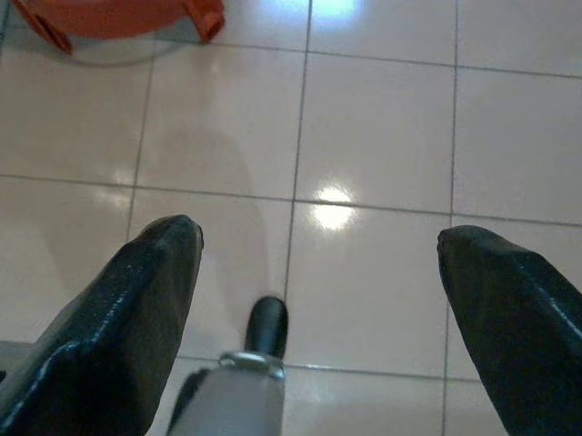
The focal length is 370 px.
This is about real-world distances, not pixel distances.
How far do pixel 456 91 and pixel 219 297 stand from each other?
23.74 inches

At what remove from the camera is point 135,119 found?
69.6 cm

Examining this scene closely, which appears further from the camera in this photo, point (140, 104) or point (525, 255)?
point (140, 104)

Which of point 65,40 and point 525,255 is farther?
point 65,40

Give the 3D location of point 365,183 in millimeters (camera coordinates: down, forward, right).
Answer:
(-55, 693, 135)

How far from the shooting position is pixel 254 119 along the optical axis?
2.304 ft

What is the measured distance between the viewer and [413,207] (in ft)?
2.266

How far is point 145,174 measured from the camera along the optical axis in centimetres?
68.0

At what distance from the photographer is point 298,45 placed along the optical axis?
0.727 metres

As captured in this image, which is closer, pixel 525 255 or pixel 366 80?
pixel 525 255

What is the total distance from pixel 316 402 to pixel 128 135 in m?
0.589

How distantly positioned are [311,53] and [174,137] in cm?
31.1

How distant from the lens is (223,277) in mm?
667

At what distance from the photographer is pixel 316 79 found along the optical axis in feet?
2.346

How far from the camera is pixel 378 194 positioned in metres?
0.691

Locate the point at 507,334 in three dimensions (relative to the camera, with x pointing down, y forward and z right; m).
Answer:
(0.024, 0.072, 0.042)

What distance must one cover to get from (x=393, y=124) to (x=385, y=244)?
23.0cm

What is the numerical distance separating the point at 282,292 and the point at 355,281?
0.433 ft

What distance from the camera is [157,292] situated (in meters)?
0.071

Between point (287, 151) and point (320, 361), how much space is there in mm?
383

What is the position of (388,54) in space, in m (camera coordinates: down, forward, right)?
(-0.311, 0.728, 0.189)
